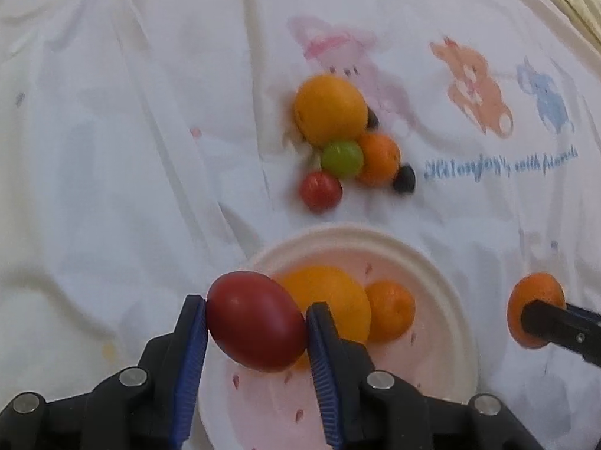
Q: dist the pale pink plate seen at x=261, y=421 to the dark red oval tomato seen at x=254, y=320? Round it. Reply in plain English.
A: That's roughly 13 cm.
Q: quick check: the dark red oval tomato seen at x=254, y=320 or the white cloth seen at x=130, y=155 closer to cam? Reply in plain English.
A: The dark red oval tomato is nearer.
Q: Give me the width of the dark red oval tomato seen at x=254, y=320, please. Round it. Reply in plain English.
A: Somewhere near 4 cm.
